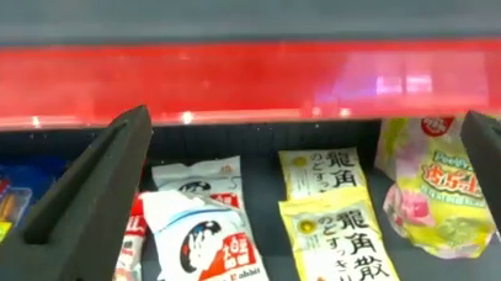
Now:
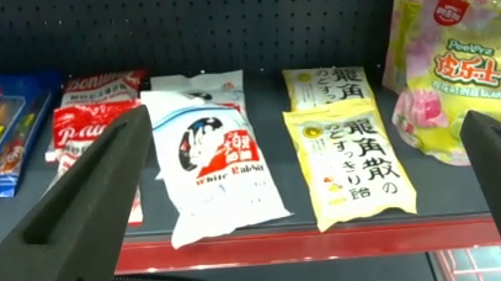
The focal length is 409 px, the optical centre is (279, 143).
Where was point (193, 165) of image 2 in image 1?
[194, 268]
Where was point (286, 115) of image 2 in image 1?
[281, 205]
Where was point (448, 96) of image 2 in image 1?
[435, 202]
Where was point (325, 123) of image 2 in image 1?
[319, 215]
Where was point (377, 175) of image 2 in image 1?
[367, 275]
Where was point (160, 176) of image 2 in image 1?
[162, 277]
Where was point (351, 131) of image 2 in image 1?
[343, 225]
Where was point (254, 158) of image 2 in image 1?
[251, 261]
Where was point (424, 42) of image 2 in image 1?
[412, 151]
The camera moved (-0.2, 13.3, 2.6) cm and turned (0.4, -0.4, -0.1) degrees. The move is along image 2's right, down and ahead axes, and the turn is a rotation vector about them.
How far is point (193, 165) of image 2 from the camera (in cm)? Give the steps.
Same point in image 1: (194, 268)
Lens distortion: small
With the camera's turn undone = (194, 268) rotated by (-0.4, 0.4, 0.1) degrees = (197, 271)
Shift in y = 271 − 165 = 106 px
Pixels from centre = 271 − 143 = 128 px
Depth = (focal length × move down − pixels from centre × move ahead) / shift = (409 × 13.3 − 128 × 2.6) / 106 = (5439.7 − 332.8) / 106 = 5106.9 / 106 = 48.2 cm
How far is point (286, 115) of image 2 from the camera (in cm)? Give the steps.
Same point in image 1: (281, 205)
Lens distortion: small
With the camera's turn undone = (281, 205) rotated by (-0.4, 0.4, 0.1) degrees = (284, 208)
Shift in y = 208 − 115 = 93 px
Pixels from centre = 208 − 143 = 65 px
Depth = (focal length × move down − pixels from centre × move ahead) / shift = (409 × 13.3 − 65 × 2.6) / 93 = (5439.7 − 169) / 93 = 5270.7 / 93 = 56.7 cm
